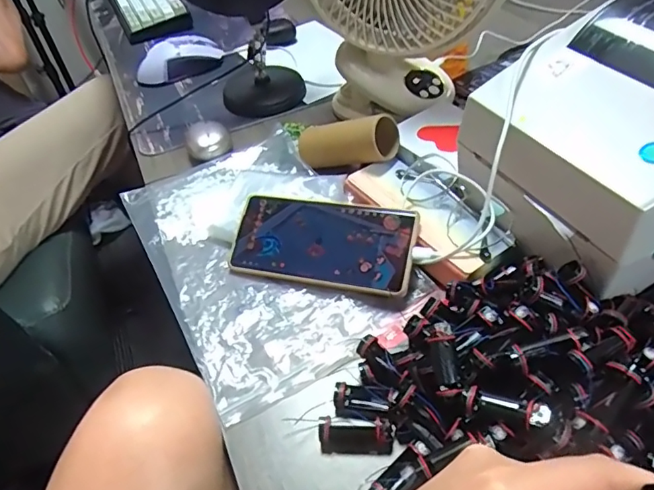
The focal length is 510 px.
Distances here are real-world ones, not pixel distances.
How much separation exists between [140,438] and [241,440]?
0.236 feet

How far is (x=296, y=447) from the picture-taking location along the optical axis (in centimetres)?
34.9

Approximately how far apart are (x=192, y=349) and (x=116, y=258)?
1.391m

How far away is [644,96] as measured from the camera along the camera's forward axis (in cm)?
34.8

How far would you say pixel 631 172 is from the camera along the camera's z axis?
314 mm

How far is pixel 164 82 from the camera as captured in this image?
72.2cm

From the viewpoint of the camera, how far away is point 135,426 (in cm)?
31.2

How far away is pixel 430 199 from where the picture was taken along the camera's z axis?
448 mm

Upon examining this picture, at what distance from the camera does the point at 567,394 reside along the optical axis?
11.94 inches

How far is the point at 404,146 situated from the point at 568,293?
226mm

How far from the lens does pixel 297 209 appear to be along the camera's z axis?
1.505 feet

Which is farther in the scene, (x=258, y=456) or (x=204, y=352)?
(x=204, y=352)

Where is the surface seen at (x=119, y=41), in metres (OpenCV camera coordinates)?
(-0.362, -0.355, 0.883)

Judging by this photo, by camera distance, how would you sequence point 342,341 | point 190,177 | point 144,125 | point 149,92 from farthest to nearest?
point 149,92 → point 144,125 → point 190,177 → point 342,341

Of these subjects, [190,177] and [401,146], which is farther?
[190,177]

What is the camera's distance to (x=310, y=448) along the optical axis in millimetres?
347

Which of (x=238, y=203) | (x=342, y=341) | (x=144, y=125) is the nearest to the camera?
(x=342, y=341)

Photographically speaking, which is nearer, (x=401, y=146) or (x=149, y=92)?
(x=401, y=146)

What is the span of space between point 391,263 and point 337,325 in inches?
2.65

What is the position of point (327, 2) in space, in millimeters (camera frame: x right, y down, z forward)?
(0, -251, 525)

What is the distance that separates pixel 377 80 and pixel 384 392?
369 millimetres

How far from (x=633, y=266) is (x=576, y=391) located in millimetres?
99

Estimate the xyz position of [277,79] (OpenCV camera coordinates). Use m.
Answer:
(-0.065, -0.218, 0.667)
